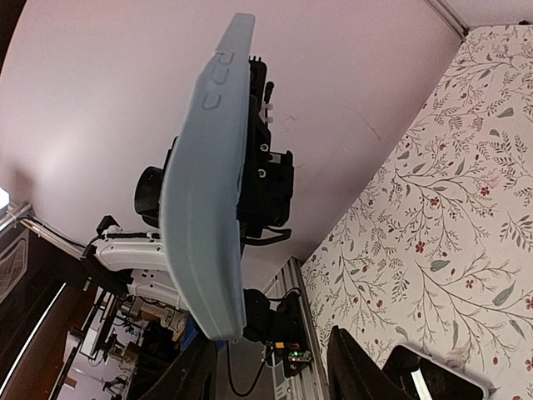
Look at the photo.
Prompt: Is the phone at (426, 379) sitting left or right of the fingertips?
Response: From what I can see, right.

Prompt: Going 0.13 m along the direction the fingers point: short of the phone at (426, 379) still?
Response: no

